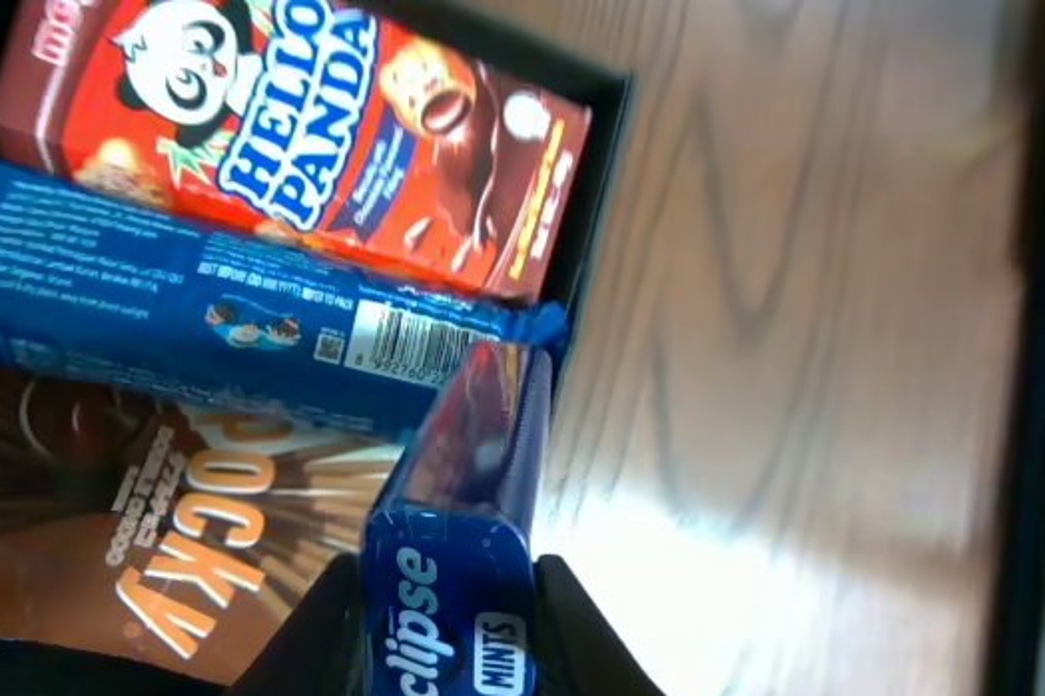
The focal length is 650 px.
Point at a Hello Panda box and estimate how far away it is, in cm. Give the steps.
Position in the image: (280, 118)
Edge pixels: (11, 36), (566, 197)
Size in pixels = sqrt((566 - 11)^2 + (197 - 36)^2) = 578 px
True size: about 14.2 cm
Depth = focal length * true size / size in pixels = 650 * 14.2 / 578 = 16.0 cm
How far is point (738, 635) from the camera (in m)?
0.272
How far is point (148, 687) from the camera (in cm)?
15.2
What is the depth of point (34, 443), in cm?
15.9
